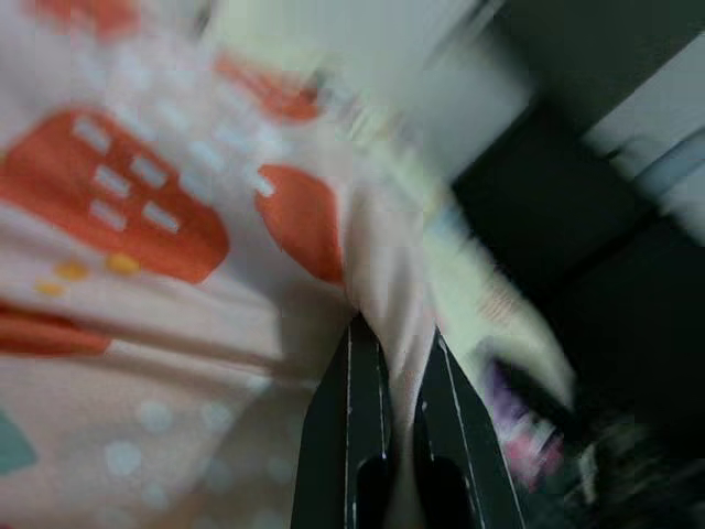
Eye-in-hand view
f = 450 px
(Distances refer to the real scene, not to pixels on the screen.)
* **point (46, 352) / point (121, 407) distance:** 0.017 m
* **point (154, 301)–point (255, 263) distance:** 0.024 m
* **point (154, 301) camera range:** 0.095 m
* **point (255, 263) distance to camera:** 0.108 m
